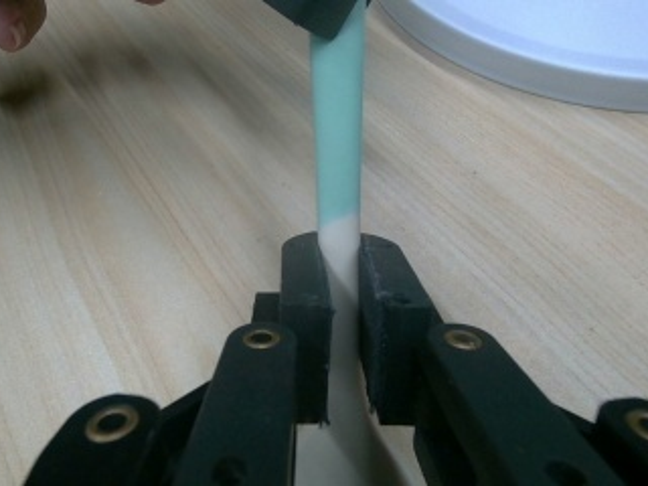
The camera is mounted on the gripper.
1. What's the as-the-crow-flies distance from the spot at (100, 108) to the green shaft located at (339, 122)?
12.9 cm
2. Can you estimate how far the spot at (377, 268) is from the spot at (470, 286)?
4.9 cm
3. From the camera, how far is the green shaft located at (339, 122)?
8.1 cm
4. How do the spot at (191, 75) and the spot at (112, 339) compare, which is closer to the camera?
the spot at (112, 339)
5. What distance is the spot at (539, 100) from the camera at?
15.4 cm
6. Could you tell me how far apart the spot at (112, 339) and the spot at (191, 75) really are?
10.7 cm
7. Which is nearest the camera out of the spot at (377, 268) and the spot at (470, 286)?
the spot at (377, 268)
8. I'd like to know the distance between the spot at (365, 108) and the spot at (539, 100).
5.9 cm
